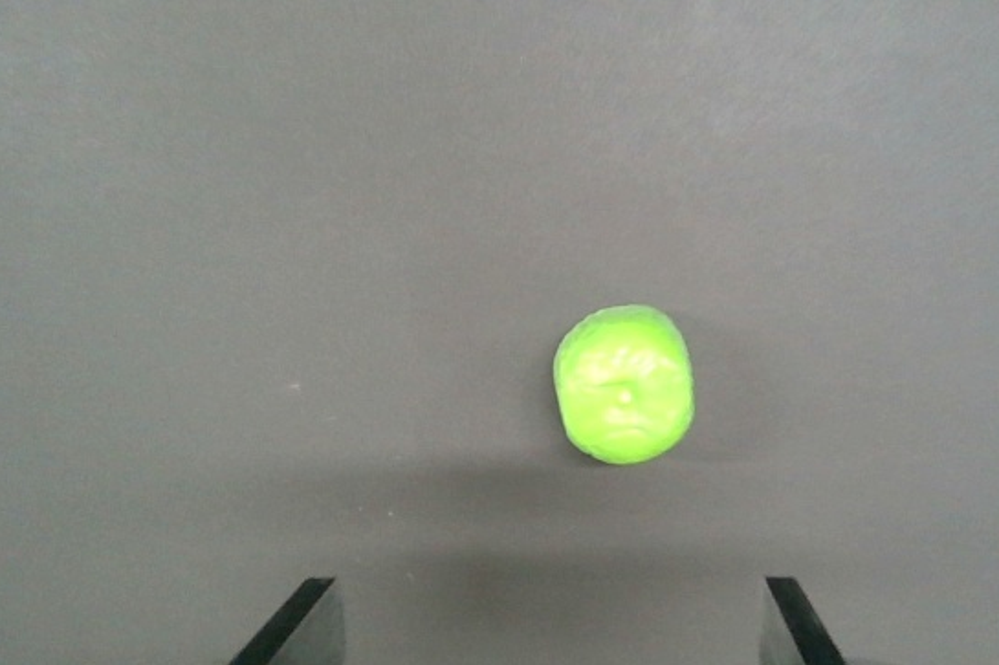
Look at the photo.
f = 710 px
In this image, is the apple @ (625, 385) narrower than 0.1 m?

yes

